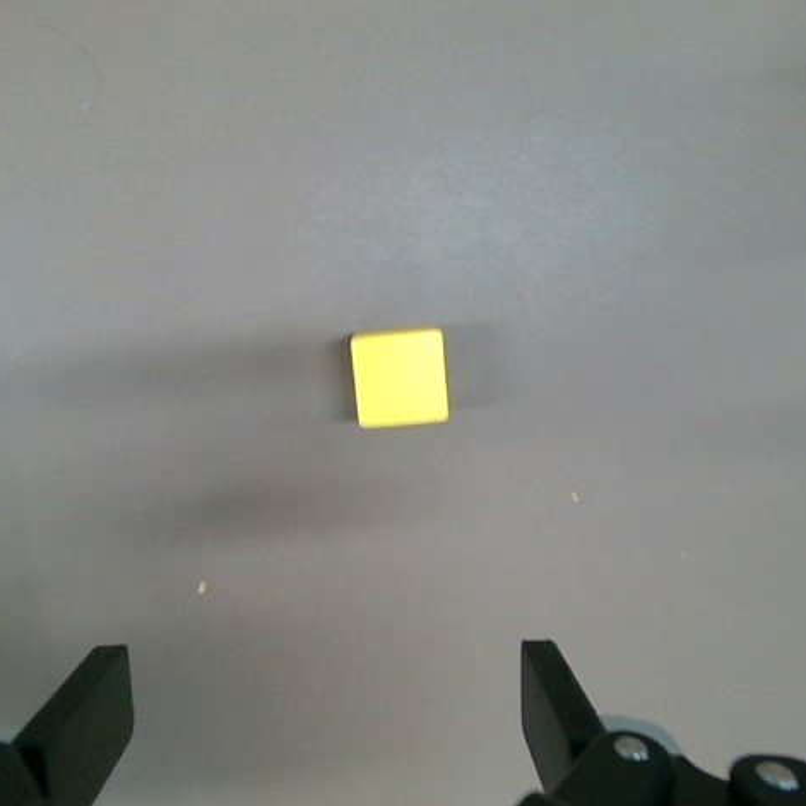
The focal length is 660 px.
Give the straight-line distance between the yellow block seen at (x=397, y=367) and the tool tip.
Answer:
8.5 in
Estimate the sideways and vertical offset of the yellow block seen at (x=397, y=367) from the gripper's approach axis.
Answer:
right 1.1 in, then up 2.4 in
